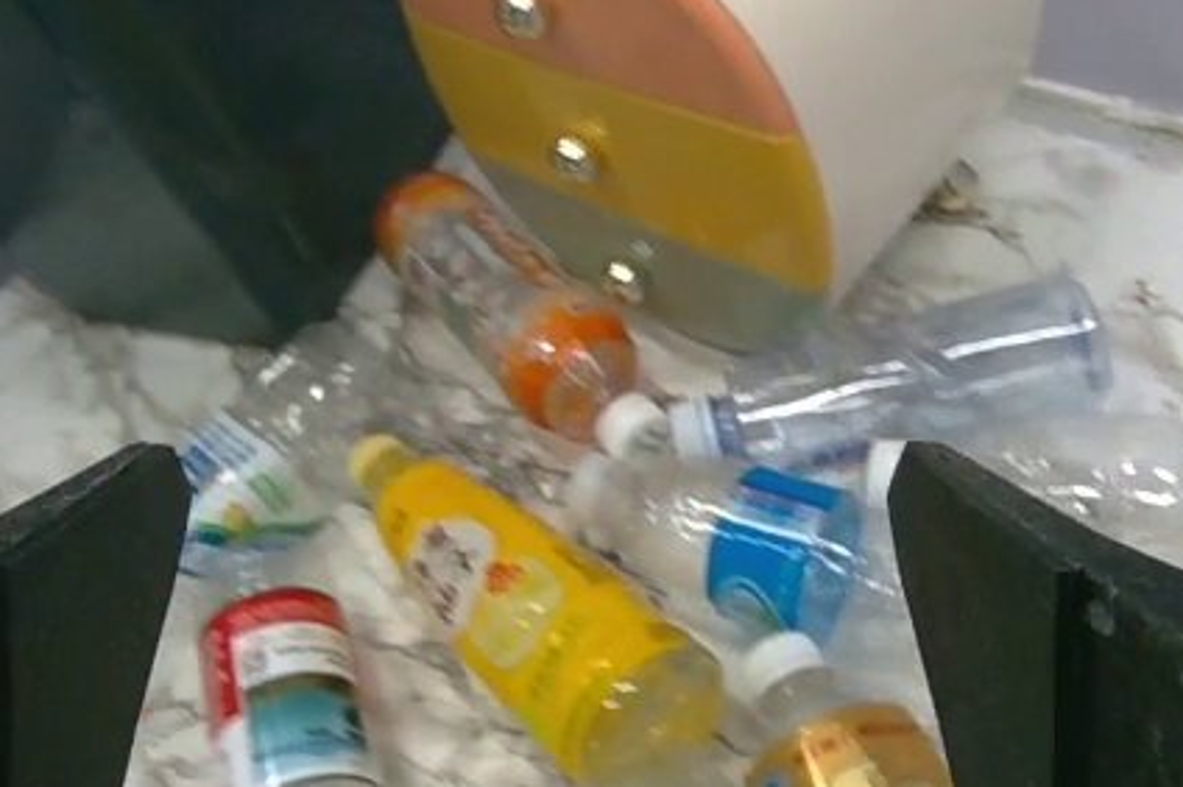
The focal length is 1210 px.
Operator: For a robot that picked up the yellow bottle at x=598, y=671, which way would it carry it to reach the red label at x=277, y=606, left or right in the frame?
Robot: left
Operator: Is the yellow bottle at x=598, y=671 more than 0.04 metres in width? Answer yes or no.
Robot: yes
